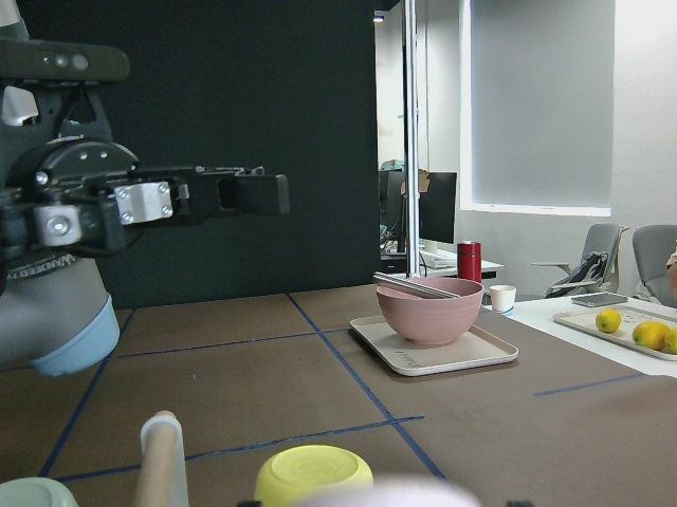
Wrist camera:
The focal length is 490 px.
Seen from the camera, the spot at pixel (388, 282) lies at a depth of 92.7 centimeters.
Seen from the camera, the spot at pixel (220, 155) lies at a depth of 131.4 centimeters.
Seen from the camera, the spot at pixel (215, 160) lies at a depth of 131.2 centimeters.
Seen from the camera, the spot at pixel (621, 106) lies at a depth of 291.2 centimeters.
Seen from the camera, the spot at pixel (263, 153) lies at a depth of 134.8 centimeters.
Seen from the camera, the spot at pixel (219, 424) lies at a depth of 62.6 centimeters.
